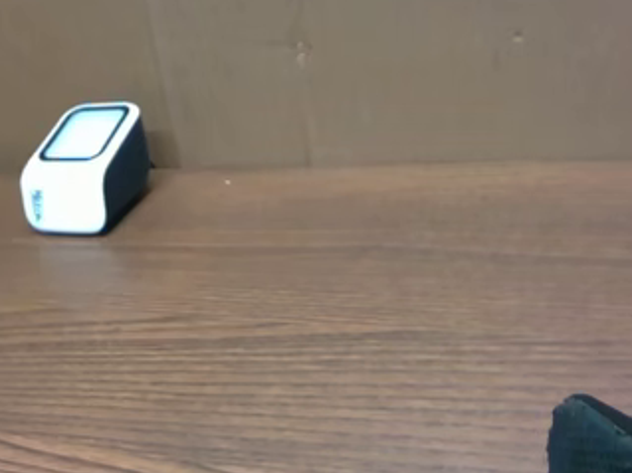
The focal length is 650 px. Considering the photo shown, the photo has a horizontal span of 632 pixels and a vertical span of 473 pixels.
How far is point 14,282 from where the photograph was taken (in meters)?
0.52

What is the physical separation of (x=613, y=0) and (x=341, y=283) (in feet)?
1.06

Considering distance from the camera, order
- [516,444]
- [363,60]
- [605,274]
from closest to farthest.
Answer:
[516,444] < [605,274] < [363,60]

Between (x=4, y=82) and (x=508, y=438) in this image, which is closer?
(x=508, y=438)

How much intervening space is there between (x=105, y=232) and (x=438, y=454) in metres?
0.37

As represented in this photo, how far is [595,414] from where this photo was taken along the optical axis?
0.295ft

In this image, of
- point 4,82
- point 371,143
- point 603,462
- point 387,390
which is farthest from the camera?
point 4,82

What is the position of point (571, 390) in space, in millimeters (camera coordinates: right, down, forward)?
(133, 81, 362)

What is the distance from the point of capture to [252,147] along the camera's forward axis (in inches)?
26.32

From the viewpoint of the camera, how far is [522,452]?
330 millimetres

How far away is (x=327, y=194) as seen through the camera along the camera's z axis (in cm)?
59.9

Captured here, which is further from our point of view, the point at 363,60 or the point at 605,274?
the point at 363,60

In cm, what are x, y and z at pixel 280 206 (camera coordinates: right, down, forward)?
(-3.4, -2.8, 58.9)

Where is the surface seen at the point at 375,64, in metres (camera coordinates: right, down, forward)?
(0.054, -0.161, 0.598)

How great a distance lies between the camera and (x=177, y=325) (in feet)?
1.45

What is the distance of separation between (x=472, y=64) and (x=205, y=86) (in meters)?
0.26

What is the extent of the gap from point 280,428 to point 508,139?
376 millimetres

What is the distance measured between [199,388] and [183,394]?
0.033 ft

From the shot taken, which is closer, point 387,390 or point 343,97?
point 387,390

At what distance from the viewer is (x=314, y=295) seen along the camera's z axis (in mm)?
460

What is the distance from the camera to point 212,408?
371mm

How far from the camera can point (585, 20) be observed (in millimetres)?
546

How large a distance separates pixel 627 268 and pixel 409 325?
0.16m
